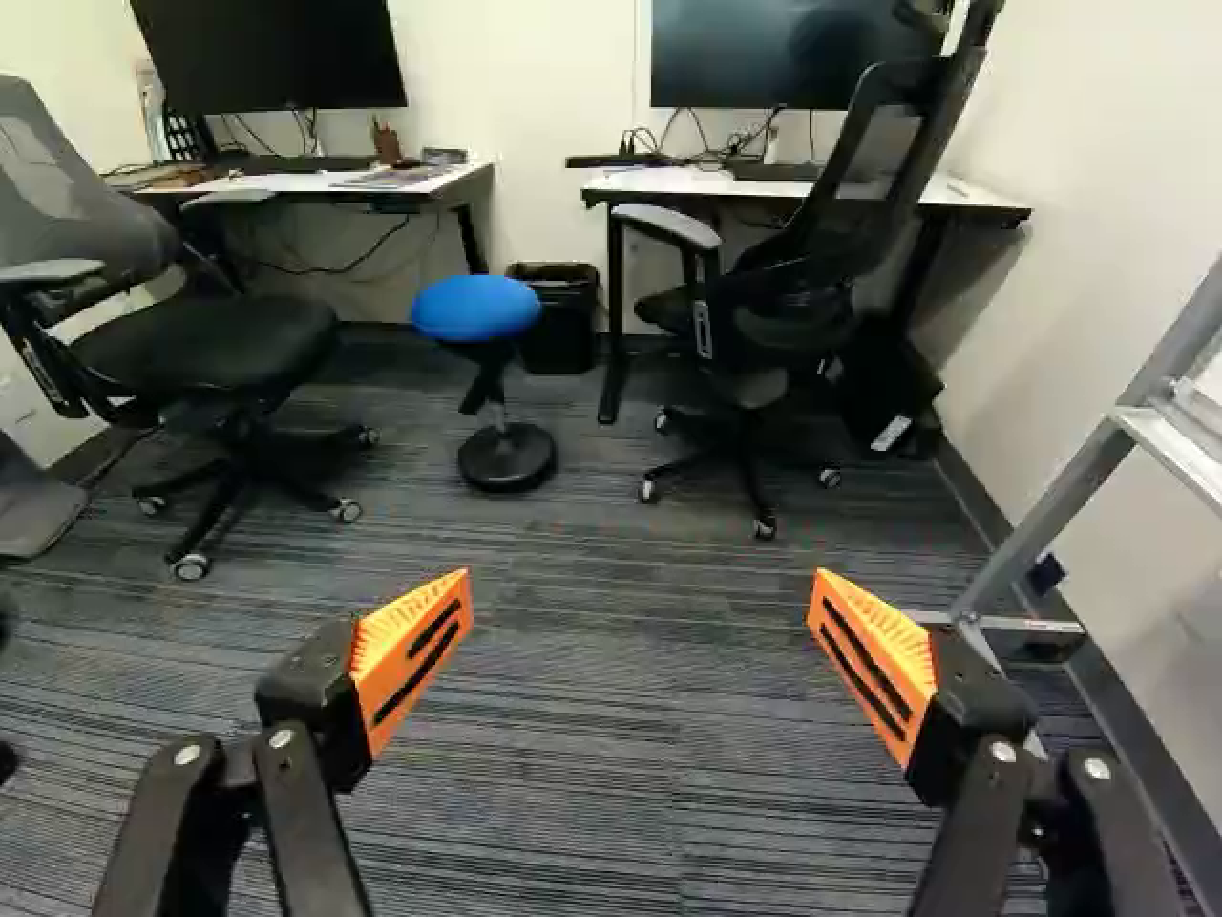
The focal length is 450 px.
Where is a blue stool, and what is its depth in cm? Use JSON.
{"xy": [478, 314], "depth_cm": 109.1}
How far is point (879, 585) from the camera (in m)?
1.21
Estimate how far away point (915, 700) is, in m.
0.12
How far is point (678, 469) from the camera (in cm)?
144.9
